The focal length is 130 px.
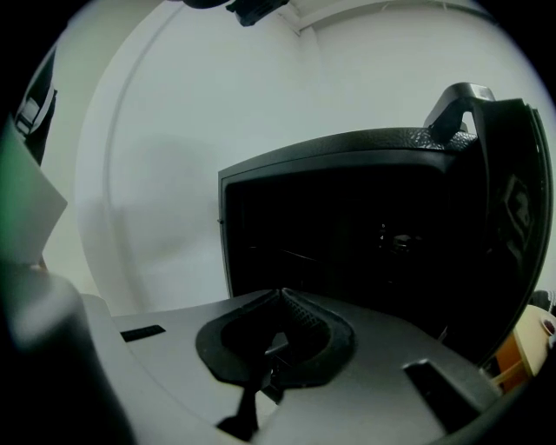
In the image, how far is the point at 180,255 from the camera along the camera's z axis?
0.351 meters

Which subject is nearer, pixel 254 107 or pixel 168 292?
pixel 168 292

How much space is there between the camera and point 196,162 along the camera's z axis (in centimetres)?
35.1

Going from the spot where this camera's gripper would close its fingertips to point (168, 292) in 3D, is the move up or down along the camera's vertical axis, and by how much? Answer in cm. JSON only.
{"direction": "down", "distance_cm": 17.6}

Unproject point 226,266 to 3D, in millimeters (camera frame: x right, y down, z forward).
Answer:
(-124, 102, 286)

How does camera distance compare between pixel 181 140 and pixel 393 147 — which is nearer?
pixel 393 147

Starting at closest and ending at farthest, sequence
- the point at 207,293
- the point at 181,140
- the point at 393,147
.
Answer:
the point at 393,147
the point at 181,140
the point at 207,293

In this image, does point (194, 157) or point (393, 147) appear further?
point (194, 157)

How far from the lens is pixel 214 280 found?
43.6cm

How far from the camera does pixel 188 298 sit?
0.371m

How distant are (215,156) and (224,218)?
0.881 feet

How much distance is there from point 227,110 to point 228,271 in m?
0.538

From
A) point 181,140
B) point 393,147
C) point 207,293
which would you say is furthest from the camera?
point 207,293

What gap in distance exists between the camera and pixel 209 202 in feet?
1.309

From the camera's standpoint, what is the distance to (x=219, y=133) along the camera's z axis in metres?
0.379

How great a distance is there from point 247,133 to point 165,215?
1.335ft

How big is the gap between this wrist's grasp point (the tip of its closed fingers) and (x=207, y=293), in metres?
0.460

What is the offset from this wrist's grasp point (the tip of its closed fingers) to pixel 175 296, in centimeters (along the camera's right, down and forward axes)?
(-34.7, 19.8, 23.4)

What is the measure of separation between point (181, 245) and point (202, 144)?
32.8cm

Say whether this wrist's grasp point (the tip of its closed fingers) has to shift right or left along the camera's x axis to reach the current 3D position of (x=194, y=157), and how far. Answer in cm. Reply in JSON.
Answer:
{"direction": "left", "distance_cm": 25.8}

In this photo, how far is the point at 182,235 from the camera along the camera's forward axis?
0.352 metres

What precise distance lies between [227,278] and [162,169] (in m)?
0.355

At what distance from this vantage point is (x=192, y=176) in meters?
0.349

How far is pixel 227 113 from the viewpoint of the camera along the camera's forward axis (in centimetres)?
37.9

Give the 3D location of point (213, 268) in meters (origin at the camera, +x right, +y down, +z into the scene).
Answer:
(-0.238, 0.163, 0.429)

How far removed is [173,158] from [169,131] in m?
0.088

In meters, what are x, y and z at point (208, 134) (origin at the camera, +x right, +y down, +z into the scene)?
(-0.233, -0.294, 0.356)
